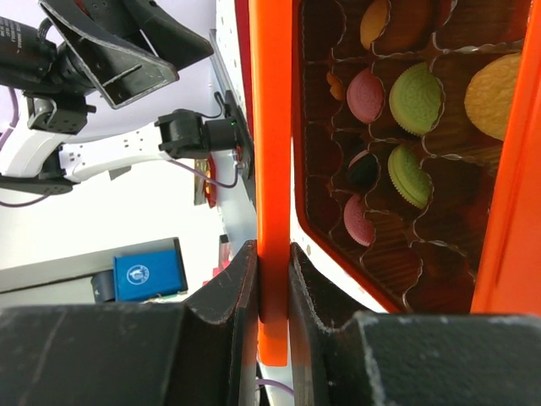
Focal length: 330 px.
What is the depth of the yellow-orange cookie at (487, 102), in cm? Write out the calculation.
Real size ≈ 3.5 cm
Edges: (481, 131), (496, 60)
Size in the image = √((496 − 481)² + (131 − 60)²) = 73 px
Distance = focal length × real size ÷ size in the image = 330 × 3.5 ÷ 73 = 15.8 cm
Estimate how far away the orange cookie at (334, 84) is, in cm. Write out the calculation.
Real size ≈ 2.0 cm
Edges: (331, 73), (339, 99)
Size in the image = √((339 − 331)² + (99 − 73)²) = 27 px
Distance = focal length × real size ÷ size in the image = 330 × 2.0 ÷ 27 = 24.4 cm
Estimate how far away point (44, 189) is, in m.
0.590
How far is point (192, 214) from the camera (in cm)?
276.1
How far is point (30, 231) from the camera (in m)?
2.463
